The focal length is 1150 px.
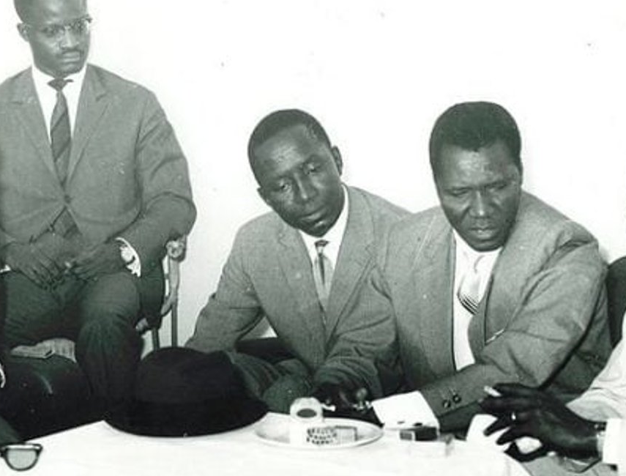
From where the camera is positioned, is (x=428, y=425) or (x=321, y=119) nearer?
(x=428, y=425)

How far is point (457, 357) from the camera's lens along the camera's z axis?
3.80m

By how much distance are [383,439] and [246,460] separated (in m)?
0.37

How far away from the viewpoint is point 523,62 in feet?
11.9

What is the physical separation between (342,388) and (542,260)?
0.78 meters

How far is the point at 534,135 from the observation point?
12.0 feet

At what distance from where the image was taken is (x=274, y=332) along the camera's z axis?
13.7 ft

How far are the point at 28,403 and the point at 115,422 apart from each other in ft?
3.73

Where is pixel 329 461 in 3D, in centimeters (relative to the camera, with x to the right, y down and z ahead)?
(4, 50, 257)

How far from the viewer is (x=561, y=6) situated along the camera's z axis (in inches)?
139

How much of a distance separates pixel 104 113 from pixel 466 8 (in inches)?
55.2

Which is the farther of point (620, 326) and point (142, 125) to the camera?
point (142, 125)

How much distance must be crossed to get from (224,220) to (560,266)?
127cm

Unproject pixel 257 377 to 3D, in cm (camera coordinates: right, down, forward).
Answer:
(-20, 50, 409)

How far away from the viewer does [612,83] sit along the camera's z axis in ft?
11.4

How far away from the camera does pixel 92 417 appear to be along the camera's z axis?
13.4 feet

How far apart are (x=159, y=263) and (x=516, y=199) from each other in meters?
1.37

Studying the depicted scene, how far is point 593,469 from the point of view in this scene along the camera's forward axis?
10.1 feet

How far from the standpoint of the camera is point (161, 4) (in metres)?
4.18

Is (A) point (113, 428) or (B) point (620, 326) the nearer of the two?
(A) point (113, 428)

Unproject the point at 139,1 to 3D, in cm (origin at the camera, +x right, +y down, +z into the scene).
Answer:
(-63, -86, 419)

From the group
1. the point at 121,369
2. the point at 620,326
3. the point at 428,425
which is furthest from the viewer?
the point at 121,369

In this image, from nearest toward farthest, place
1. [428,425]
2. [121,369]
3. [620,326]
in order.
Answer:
[428,425]
[620,326]
[121,369]
